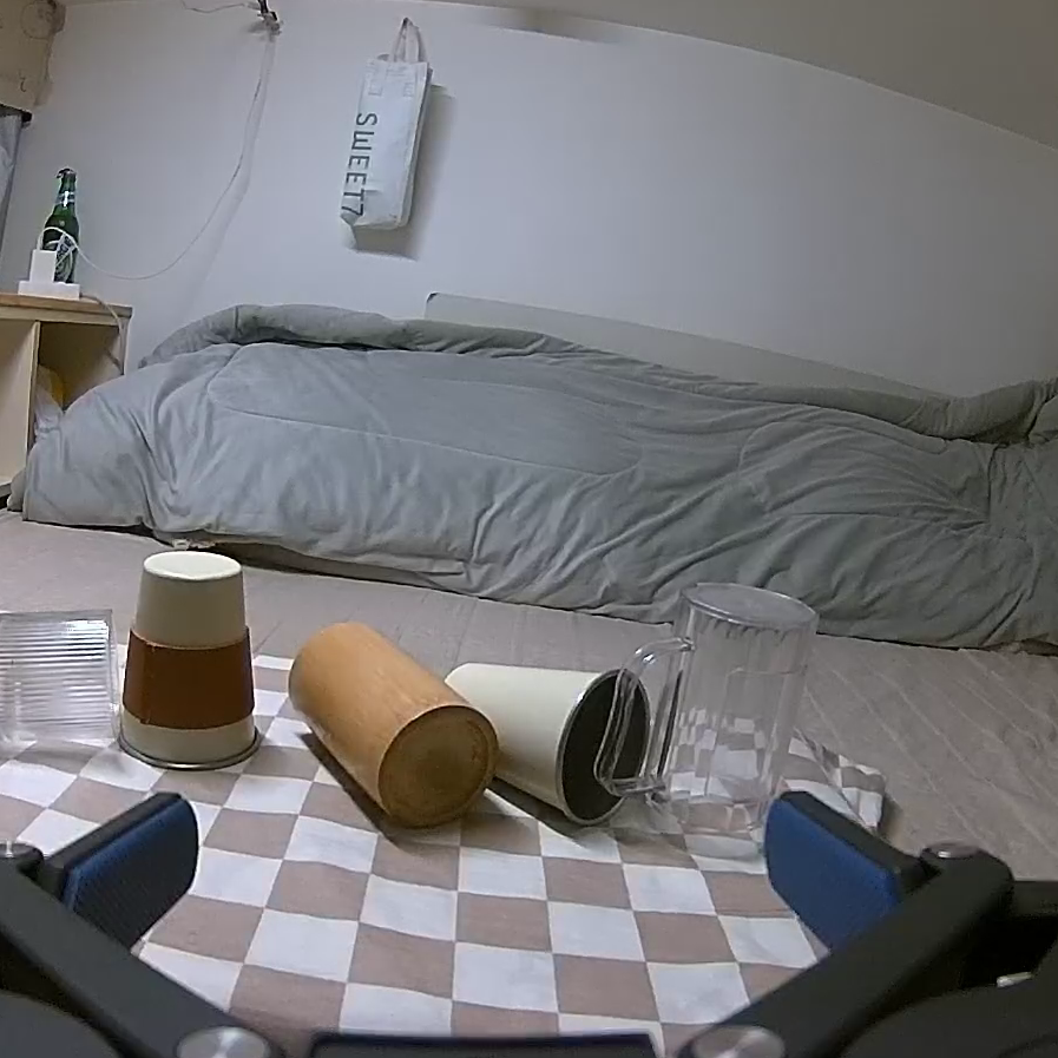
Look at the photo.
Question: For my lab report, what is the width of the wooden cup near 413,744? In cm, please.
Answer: roughly 6.4 cm

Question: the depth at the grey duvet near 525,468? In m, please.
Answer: roughly 1.215 m

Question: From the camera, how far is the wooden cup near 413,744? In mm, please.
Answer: roughly 406 mm

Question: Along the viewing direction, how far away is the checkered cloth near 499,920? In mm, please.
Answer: roughly 354 mm

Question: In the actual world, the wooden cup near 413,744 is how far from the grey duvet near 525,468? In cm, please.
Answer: roughly 84.7 cm

